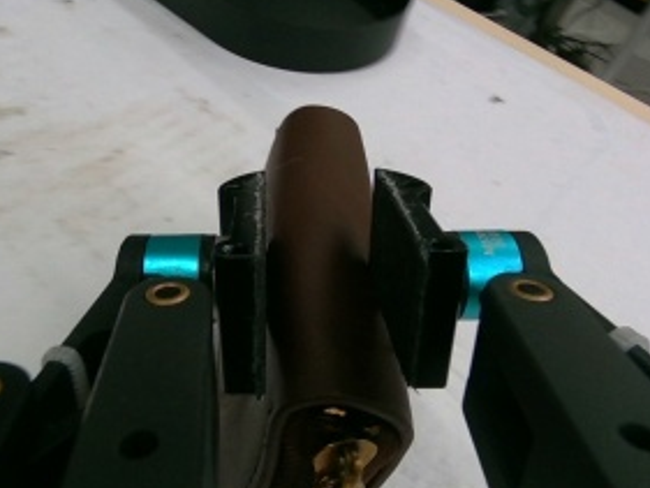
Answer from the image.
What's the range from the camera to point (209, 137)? 250 millimeters.
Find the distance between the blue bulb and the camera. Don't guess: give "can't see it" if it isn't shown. can't see it
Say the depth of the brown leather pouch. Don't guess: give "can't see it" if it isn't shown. 100 millimeters.
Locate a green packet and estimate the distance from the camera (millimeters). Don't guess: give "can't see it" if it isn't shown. can't see it
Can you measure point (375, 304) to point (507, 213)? 182 millimeters.
